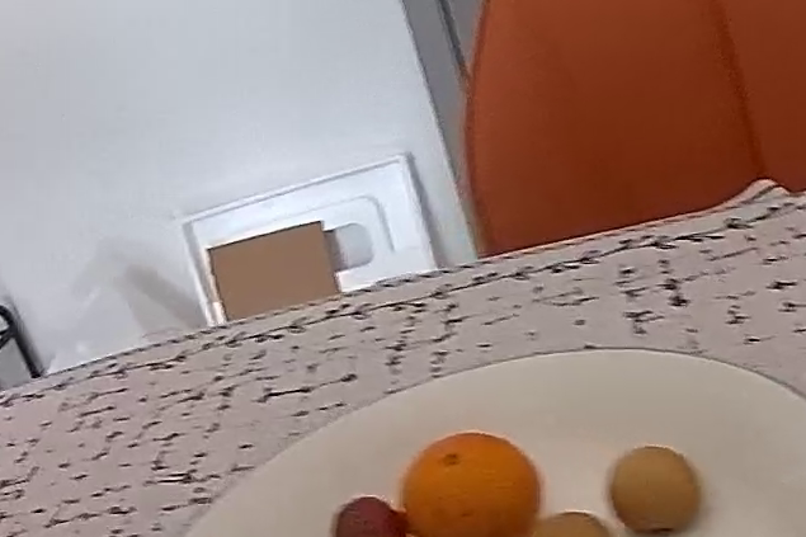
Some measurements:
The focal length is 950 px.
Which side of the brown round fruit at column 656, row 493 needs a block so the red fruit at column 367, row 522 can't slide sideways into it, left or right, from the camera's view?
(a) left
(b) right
a
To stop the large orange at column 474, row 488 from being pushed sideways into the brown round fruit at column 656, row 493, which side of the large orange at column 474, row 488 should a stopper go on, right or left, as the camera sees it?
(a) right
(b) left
a
